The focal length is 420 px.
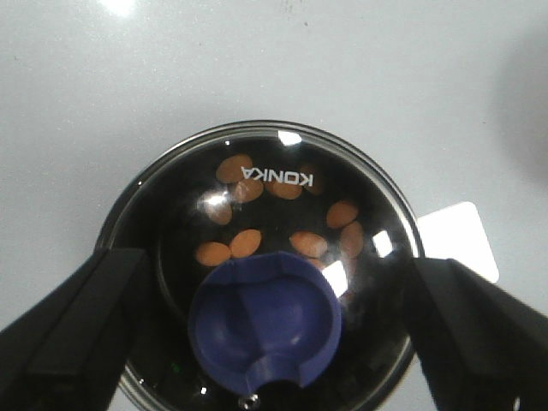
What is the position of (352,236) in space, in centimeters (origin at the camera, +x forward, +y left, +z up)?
(29.5, -5.4, -3.5)

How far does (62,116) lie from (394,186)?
0.23 m

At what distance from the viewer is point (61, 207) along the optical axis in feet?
0.99

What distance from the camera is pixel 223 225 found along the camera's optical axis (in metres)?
0.30

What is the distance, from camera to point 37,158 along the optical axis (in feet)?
0.98

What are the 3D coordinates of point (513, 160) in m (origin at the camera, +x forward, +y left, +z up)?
(0.311, -0.175, 0.019)

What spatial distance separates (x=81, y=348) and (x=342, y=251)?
0.24 metres

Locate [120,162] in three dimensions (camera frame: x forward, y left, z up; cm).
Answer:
(30.2, 11.1, 1.7)

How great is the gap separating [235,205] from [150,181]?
9.3 centimetres

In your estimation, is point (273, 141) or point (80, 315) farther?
point (273, 141)

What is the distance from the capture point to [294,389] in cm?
18.4

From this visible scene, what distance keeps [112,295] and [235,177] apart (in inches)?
8.30

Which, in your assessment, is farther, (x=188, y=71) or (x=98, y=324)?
(x=188, y=71)

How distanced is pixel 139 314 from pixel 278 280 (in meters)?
0.08

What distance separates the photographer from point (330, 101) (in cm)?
30.4

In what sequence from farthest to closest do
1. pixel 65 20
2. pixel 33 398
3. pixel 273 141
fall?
1. pixel 65 20
2. pixel 273 141
3. pixel 33 398

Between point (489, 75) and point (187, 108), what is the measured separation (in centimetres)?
22.0

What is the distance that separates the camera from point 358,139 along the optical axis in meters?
0.31

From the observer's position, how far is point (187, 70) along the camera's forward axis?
30.0 cm

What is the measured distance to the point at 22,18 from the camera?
0.965 feet

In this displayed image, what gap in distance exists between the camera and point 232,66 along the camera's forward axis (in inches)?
11.85

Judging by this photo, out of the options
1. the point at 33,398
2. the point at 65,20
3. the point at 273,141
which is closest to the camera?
the point at 33,398

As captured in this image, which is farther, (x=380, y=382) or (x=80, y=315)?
(x=380, y=382)
